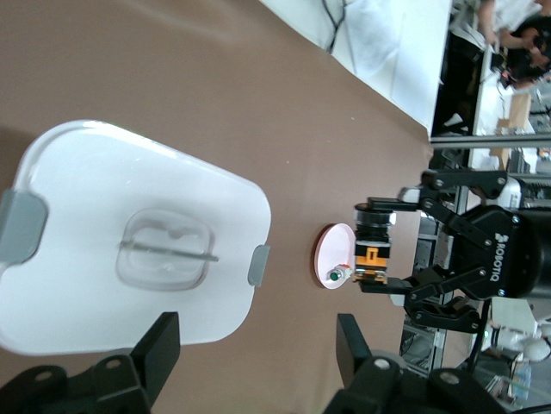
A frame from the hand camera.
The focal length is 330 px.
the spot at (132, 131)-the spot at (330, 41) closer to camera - the spot at (132, 131)
